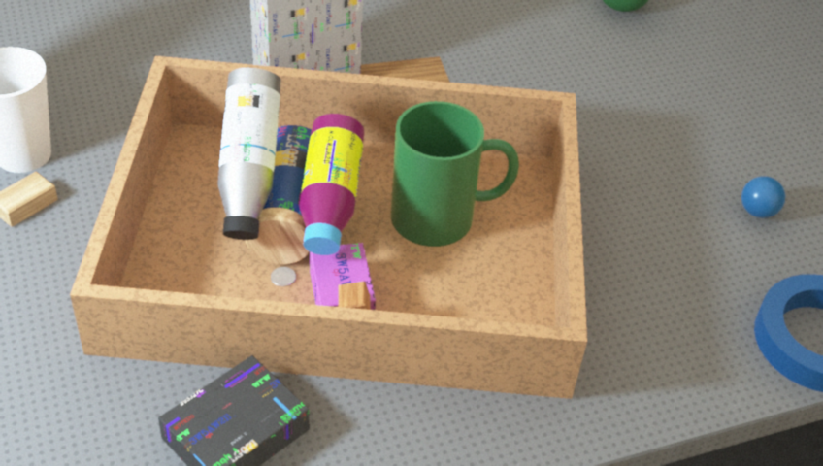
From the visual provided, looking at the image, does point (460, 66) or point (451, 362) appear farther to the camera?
point (460, 66)

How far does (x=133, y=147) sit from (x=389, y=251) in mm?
243

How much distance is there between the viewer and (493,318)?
3.281 ft

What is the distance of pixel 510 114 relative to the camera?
43.74 inches

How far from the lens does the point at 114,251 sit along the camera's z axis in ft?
3.182

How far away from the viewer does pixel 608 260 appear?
41.71 inches

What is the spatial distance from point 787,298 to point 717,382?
104 millimetres

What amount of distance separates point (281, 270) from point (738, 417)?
40.4 cm

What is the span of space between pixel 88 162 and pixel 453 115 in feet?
1.162

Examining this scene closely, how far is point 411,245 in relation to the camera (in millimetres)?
1054

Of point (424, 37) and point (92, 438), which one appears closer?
point (92, 438)

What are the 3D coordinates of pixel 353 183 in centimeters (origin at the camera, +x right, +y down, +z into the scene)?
(-4.9, -4.1, 98.6)

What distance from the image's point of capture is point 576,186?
39.96 inches

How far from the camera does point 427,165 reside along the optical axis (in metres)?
0.984

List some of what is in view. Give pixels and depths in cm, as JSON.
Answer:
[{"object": "mug", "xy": [442, 183], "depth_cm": 99.7}, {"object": "block", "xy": [354, 295], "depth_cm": 93.5}]

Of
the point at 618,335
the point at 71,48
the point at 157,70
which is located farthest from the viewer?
the point at 71,48

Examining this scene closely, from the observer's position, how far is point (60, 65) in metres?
1.204

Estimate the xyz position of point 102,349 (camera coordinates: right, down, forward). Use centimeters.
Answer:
(-25.1, 9.5, 94.6)
